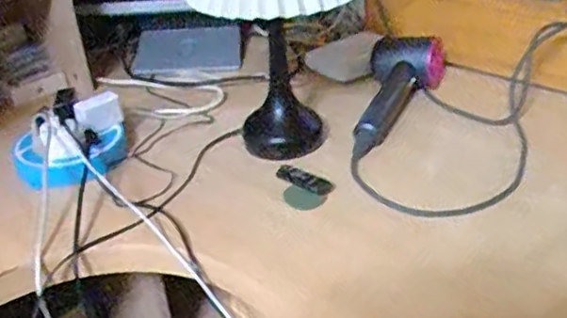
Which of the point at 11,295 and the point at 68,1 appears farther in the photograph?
the point at 68,1

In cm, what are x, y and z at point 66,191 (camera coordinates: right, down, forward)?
(-27.8, 4.2, 76.7)

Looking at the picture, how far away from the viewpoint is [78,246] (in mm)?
660

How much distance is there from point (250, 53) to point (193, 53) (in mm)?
109

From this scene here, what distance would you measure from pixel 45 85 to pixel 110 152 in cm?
31.0

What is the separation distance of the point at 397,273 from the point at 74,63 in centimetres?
66.7

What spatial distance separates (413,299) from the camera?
657 mm

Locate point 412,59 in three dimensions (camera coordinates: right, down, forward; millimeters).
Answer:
(193, -149, 899)

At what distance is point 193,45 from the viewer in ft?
3.771

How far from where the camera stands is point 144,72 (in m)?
1.123

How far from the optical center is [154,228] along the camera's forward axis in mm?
692

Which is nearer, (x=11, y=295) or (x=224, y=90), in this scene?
(x=11, y=295)

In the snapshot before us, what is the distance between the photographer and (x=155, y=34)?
3.670 feet

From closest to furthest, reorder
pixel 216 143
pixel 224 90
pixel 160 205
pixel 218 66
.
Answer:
1. pixel 160 205
2. pixel 216 143
3. pixel 224 90
4. pixel 218 66

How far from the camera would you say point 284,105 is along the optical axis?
0.795 meters

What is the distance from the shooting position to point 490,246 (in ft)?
2.162

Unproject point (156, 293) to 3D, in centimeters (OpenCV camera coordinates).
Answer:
(-19.0, 20.1, 90.0)

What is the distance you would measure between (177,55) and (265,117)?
405 mm

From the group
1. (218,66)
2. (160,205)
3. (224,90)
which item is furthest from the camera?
(218,66)

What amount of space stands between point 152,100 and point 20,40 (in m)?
0.271

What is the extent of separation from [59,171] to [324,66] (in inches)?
19.40

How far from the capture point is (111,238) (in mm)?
673

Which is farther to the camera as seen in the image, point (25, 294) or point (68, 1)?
point (68, 1)
